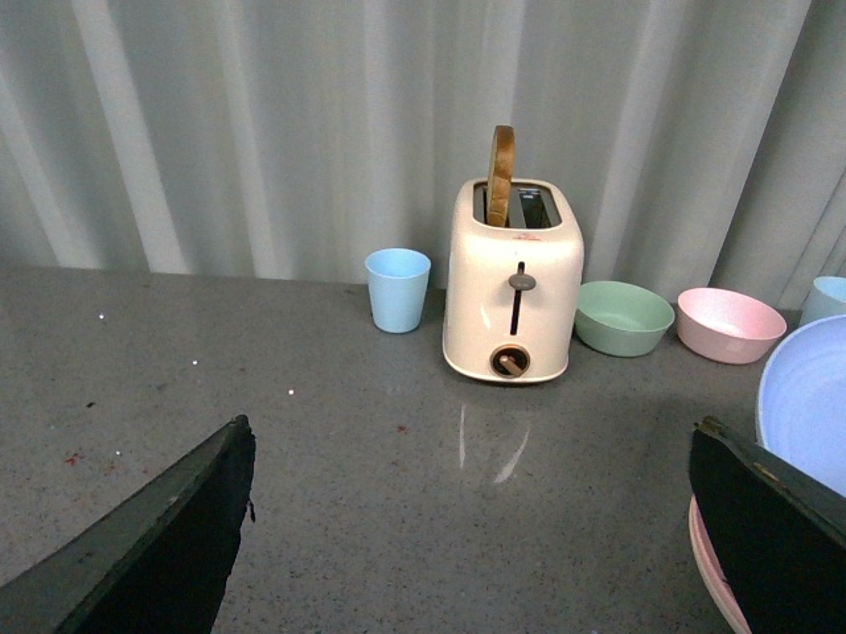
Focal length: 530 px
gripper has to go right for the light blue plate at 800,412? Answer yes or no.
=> yes
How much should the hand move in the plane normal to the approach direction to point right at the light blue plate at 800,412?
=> Shift 0.217 metres right and 0.132 metres down.
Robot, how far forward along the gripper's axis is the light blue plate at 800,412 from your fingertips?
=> 0.166 metres ahead.
